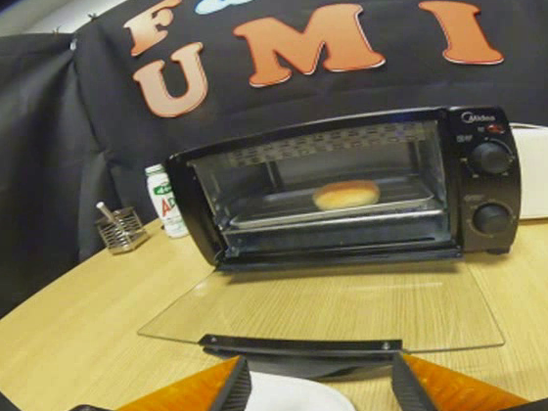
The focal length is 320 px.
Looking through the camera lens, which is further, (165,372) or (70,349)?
(70,349)

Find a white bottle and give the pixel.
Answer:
[166, 201]

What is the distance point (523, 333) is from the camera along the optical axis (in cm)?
15.7

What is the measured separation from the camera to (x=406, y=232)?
29.8 cm

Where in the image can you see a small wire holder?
(121, 230)

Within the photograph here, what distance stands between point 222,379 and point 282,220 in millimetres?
244

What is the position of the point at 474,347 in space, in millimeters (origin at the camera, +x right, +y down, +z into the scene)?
(135, 108, 165)

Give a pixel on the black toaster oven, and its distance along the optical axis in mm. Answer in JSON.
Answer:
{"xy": [358, 183], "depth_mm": 351}

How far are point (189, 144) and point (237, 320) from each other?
0.917 m

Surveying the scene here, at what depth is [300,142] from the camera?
0.301m

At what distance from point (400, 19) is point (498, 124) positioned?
2.405ft

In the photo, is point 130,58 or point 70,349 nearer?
point 70,349

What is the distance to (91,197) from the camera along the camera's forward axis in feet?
3.572

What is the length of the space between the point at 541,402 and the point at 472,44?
95.5 cm

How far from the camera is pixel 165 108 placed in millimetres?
1057

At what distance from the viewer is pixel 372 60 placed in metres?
0.779

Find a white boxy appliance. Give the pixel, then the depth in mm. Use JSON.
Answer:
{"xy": [542, 171], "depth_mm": 281}

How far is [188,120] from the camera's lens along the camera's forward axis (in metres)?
1.045

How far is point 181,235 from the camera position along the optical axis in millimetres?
655

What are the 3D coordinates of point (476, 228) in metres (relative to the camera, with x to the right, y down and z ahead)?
(0.182, 0.018, 0.248)
